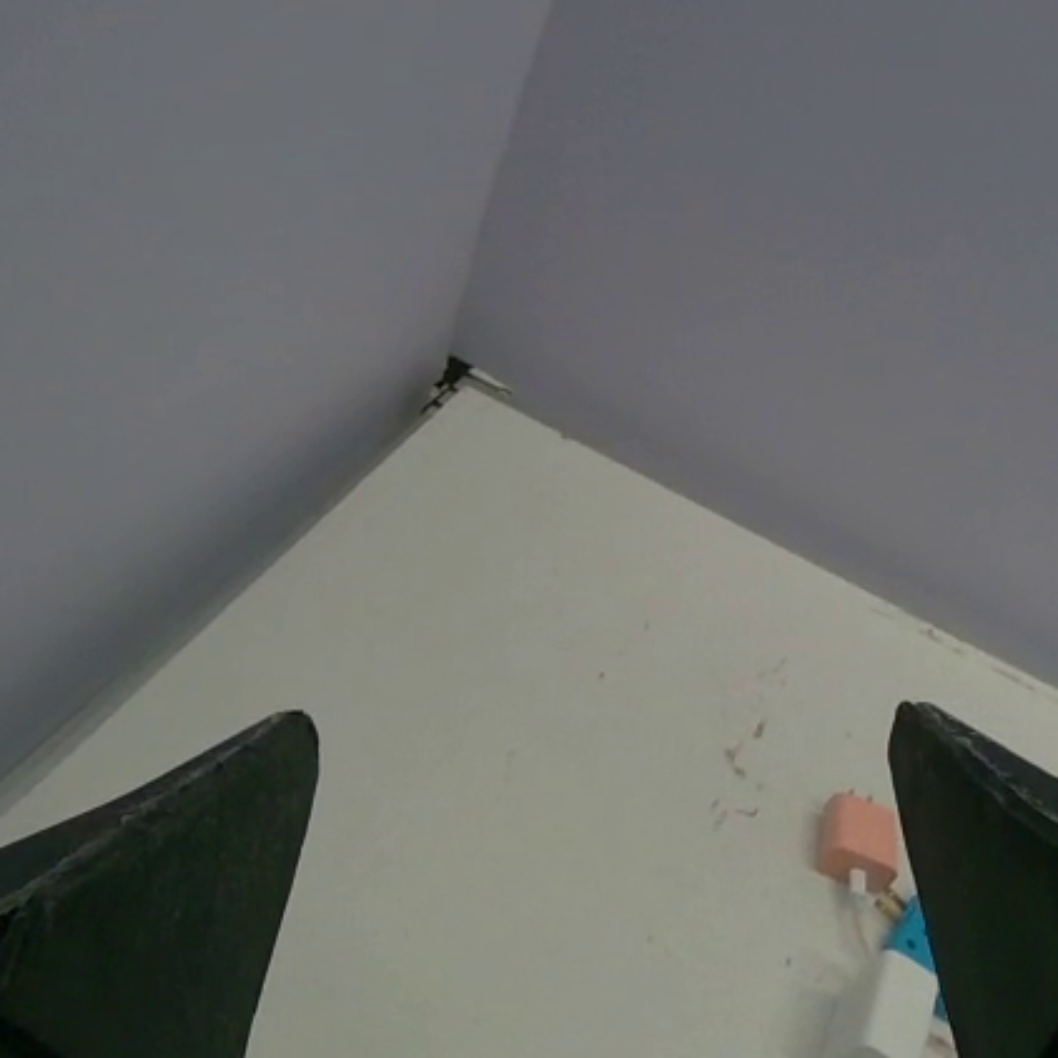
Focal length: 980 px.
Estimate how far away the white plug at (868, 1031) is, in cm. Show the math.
Actual span ≈ 4.6 cm
Edge pixels: (830, 1020), (921, 1048)
Span in the image = √((921 - 830)² + (1048 - 1020)²) = 95 px
Depth = focal length · actual span / span in the image = 980 · 4.6 / 95 = 47.5 cm
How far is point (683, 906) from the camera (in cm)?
50.8
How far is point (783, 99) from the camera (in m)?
0.638
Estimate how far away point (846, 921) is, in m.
0.538
